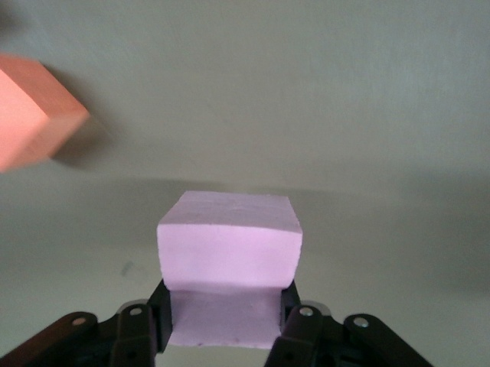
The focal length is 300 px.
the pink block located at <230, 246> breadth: 2 inches
